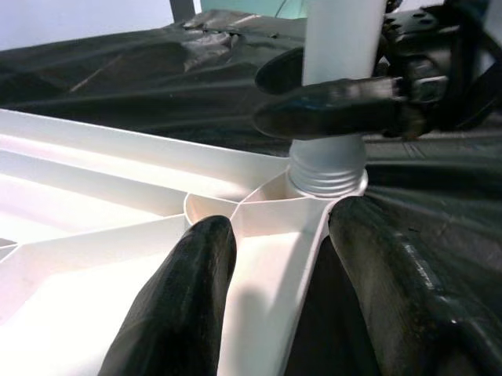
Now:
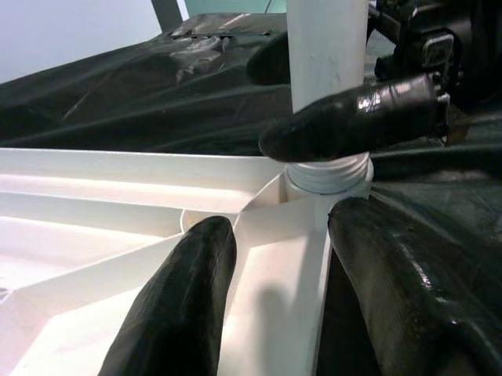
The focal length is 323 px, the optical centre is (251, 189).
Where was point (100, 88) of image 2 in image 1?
[110, 66]
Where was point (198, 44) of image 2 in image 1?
[209, 37]
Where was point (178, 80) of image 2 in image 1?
[186, 68]
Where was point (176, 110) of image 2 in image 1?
[182, 95]
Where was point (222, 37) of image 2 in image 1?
[231, 34]
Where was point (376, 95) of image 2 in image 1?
moved
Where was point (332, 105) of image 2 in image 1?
moved
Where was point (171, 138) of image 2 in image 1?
[175, 120]
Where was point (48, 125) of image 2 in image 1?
[57, 94]
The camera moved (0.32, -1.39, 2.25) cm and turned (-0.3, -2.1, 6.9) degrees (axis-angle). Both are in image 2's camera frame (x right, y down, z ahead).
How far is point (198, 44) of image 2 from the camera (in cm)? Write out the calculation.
In image 1: (209, 37)
Lens distortion: small
With the camera's turn undone = (209, 37) rotated by (0.3, 2.1, -6.9) degrees = (203, 41)
Parallax in x = 203 - 198 = 5 px, too small to triangulate
Estimated depth ≈ 46.9 cm
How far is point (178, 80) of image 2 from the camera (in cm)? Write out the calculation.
In image 1: (186, 68)
Lens distortion: small
With the camera's turn undone = (186, 68) rotated by (0.3, 2.1, -6.9) degrees = (184, 75)
Parallax in x = 184 - 178 = 6 px, too small to triangulate
Estimated depth ≈ 38.2 cm
